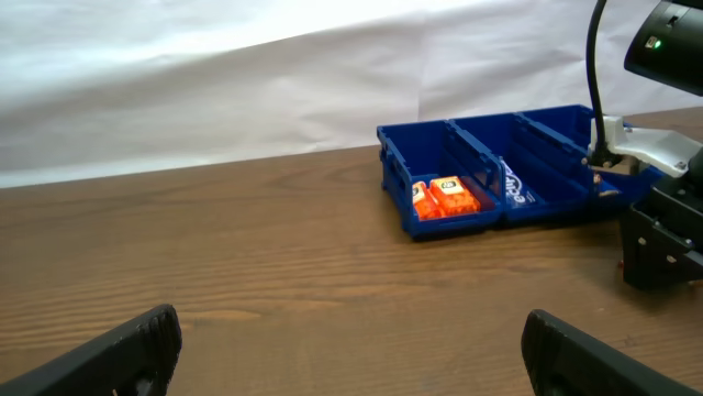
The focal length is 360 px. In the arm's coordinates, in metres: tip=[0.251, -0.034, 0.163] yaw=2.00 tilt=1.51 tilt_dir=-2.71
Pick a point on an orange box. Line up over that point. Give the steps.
Orange box: at (457, 201)
Where the gripper would land: below the image
Gap right in the image ≈ 0.103 m
Gap up in the image ≈ 0.284 m
Image right, in the arm's axes = (cos(yaw), sin(yaw)) = (cos(2.00), sin(2.00)) = (-0.416, 0.909)
Image up, in the arm's axes = (-sin(yaw), cos(yaw)) = (-0.909, -0.416)
Move = gap right × image right + gap up × image up = 0.103 × (-0.416, 0.909) + 0.284 × (-0.909, -0.416) = (-0.301, -0.025) m
New position = tip + move = (0.251, -0.034) + (-0.301, -0.025) = (-0.050, -0.059) m
Length of the move = √((-0.301)² + (-0.025)²) = 0.302 m
Lined up before moving (within 0.02 m)? 0.302 ≥ 0.02, so no
